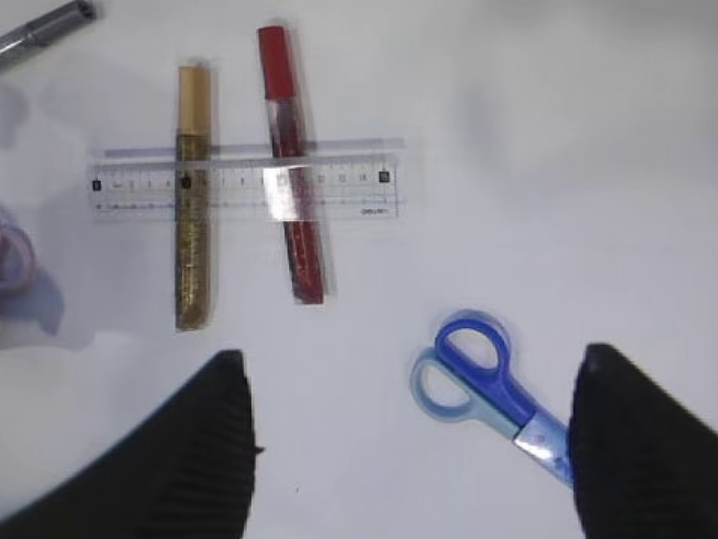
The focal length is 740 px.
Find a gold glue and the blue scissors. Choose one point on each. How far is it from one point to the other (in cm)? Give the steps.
Gold glue: pixel (193, 219), depth ~ 36.3 cm
Blue scissors: pixel (489, 384), depth ~ 33.2 cm
Gap in the image plane ~ 16.0 cm
Depth gap = 36.3 - 33.2 = 3.1 cm
Straight-line distance = sqrt(gap in the image plane**2 + depth gap**2) = sqrt(16.0**2 + 3.1**2) = 16.3 cm
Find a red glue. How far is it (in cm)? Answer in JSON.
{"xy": [294, 234], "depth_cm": 34.8}
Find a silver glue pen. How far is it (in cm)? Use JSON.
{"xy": [12, 47], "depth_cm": 38.0}
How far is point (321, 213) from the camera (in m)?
0.349
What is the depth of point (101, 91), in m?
0.380
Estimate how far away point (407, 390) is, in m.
0.350
